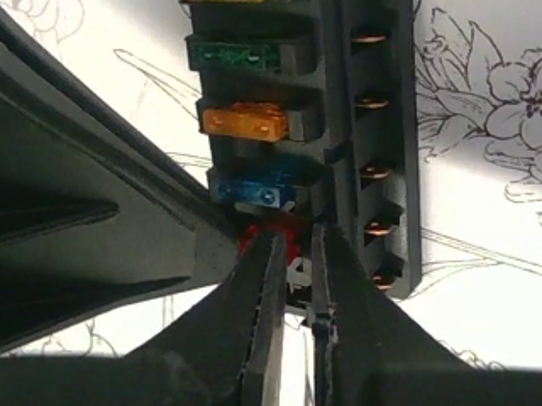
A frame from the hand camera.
- Does point (334, 254) appear deeper in the image than point (214, 53)?
- Nope
- Hey, which is nearer the camera, point (266, 303) or point (304, 205)?
- That's point (266, 303).
- Camera-to-point (337, 234) range?
- 136 mm.
- Find the distance between point (78, 95) and the camera.
- 142 mm or so.
